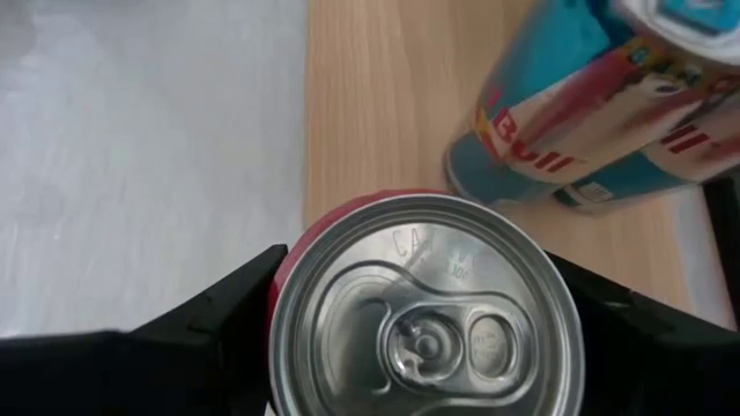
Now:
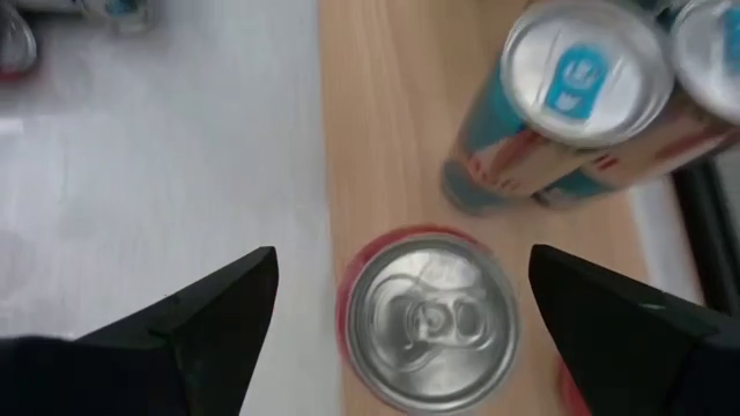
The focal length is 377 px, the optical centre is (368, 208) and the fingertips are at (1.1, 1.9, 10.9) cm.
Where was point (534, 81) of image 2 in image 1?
out of view
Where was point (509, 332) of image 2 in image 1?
[559, 366]
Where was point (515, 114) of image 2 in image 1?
[610, 18]
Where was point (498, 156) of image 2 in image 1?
[544, 111]
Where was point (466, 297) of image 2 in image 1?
[488, 308]
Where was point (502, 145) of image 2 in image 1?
[559, 88]
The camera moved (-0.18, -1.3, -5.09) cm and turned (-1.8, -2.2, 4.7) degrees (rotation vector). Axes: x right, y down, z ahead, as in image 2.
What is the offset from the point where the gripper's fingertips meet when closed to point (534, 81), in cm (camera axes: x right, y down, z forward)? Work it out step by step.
Same point in image 1: out of view, so can't triangulate
Depth ≈ 12.0 cm
Right of the camera = (x - centre x) * depth / focal length = (534 - 368) * 12.0 / 377 = 5.3 cm
Down from the camera = (y - centre y) * depth / focal length = (81 - 208) * 12.0 / 377 = -4.0 cm
From the fingertips = (right, down, depth) - fingertips = (5.3, -4.0, 12.0) - (1.1, 1.9, 10.9) = (4.2, -5.9, 1.1) cm
Between the fingers? no
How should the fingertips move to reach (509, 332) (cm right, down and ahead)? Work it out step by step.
Same point in image 1: (559, 366)
Lens distortion: small
Without the rotation = (559, 366) rotated by (1.8, 2.2, -4.7) degrees = (587, 339)
Parallax in x = 587 - 509 = 78 px
Pixels from centre = 587 - 368 = 219 px
Depth = (focal length * move right - pixels from centre * move ahead) / parallax = (377 * (-0.18) - 219 * (-5.09)) / 78 = (-67.86 - (-1114.71)) / 78 = 1046.85 / 78 = 13.4 cm
Right of the camera = (x - centre x) * depth / focal length = (509 - 368) * 13.4 / 377 = 5.0 cm
Down from the camera = (y - centre y) * depth / focal length = (332 - 208) * 13.4 / 377 = 4.4 cm
From the fingertips = (right, down, depth) - fingertips = (5.0, 4.4, 13.4) - (1.1, 1.9, 10.9) = (3.9, 2.5, 2.5) cm
Between the fingers? no
